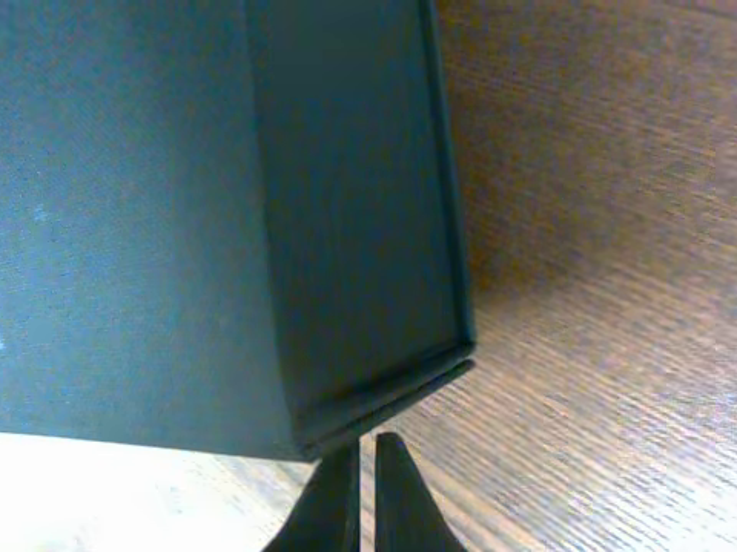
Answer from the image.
- Between pixel (33,485) and pixel (591,368), which is further from where the shot was taken?
- Pixel (33,485)
- Between pixel (467,517) and pixel (68,474), which is further from where the shot was taken?
- Pixel (68,474)
- In this picture, how far from the camera is pixel (639,443)? Round it.
- Approximately 12cm
- Let me know the depth of pixel (711,40). Round it.
- Approximately 11cm
- how far away is pixel (622,60) from pixel (33,485)
Round it.
- Approximately 31cm
- Quick one: depth of pixel (622,60)? Round it.
- Approximately 12cm
- Report the point-to-point distance between pixel (591,368) and pixel (467,517). Round it.
- Approximately 6cm
- Report the point-to-point distance between pixel (68,474) and pixel (639,443). Round it.
- Approximately 24cm
